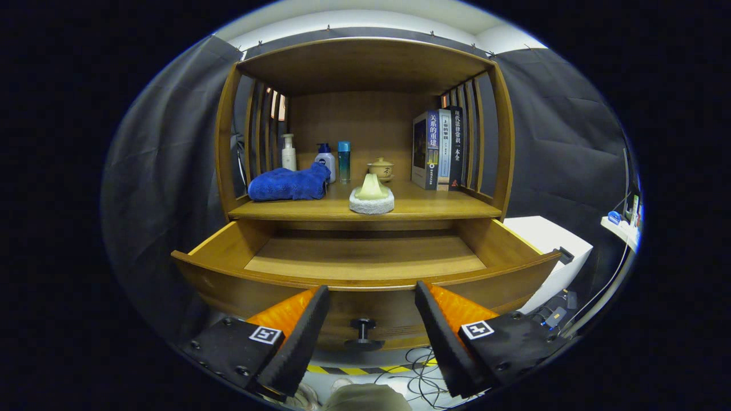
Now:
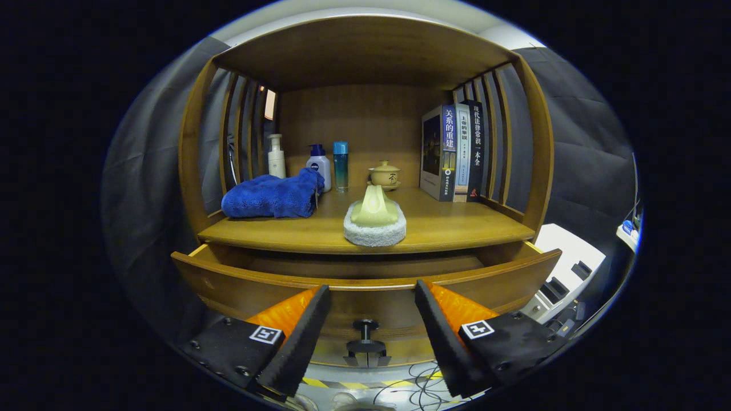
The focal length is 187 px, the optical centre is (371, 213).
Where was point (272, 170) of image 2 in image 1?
[285, 164]
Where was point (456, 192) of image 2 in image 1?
[439, 182]
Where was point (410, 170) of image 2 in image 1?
[403, 165]
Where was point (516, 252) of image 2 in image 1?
[486, 229]
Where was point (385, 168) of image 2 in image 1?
[381, 163]
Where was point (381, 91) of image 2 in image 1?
[378, 97]
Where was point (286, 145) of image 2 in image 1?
[297, 143]
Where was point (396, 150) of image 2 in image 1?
[390, 148]
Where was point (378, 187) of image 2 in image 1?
[374, 175]
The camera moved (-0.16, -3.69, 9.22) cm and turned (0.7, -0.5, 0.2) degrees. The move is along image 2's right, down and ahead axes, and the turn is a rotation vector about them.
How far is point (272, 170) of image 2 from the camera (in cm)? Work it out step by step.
Match in image 1: (285, 164)
Lens distortion: too large to triangulate
Depth ≈ 43.3 cm
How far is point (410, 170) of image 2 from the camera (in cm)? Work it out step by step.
Match in image 1: (403, 165)
Lens distortion: too large to triangulate
Depth ≈ 54.3 cm
